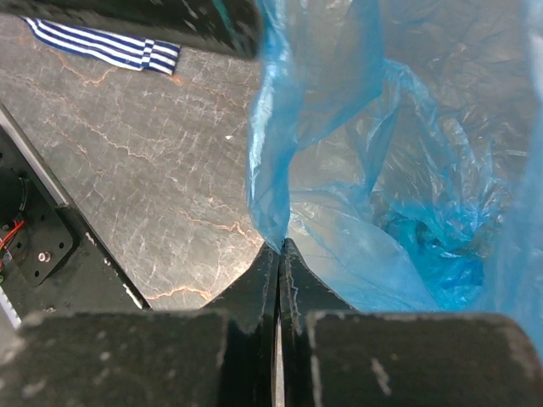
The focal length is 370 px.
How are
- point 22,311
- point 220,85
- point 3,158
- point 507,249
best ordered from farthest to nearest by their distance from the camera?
point 3,158
point 22,311
point 220,85
point 507,249

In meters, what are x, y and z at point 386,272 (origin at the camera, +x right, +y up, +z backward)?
(0.086, -0.052, -0.270)

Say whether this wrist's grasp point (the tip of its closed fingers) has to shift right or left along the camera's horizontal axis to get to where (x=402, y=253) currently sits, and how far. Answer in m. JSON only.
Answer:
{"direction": "right", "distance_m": 0.095}

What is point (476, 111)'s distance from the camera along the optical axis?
270 mm

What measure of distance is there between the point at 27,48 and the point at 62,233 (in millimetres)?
238

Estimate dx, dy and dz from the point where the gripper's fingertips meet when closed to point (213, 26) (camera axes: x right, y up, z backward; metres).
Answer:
(-0.020, 0.067, 0.046)

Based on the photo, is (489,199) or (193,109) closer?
(489,199)

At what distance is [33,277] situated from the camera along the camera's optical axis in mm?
376

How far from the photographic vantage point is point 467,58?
0.277m

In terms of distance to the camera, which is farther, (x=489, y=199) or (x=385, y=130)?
(x=385, y=130)

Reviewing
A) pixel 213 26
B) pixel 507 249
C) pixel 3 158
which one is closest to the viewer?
pixel 213 26

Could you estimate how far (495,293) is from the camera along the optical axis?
0.249 meters

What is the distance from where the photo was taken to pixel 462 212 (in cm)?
26.3

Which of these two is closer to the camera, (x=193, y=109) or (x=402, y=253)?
(x=402, y=253)

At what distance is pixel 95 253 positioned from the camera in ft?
1.194

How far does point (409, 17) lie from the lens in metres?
0.296

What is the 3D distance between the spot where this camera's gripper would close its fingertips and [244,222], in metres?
0.172

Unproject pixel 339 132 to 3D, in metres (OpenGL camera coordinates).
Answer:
(0.057, 0.058, -0.301)

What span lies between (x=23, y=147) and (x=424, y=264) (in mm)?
432

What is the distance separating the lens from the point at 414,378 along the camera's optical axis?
1.13 inches

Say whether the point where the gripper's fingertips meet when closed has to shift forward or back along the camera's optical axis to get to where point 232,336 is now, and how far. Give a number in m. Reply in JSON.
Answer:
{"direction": "back", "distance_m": 0.112}

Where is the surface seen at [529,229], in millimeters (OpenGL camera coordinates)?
(180, -18, -248)

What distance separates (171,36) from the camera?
100mm

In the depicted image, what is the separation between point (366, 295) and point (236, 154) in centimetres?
16.3

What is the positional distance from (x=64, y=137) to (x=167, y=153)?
5.28 inches

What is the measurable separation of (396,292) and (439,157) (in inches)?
4.23

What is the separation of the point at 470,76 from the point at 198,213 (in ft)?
0.818
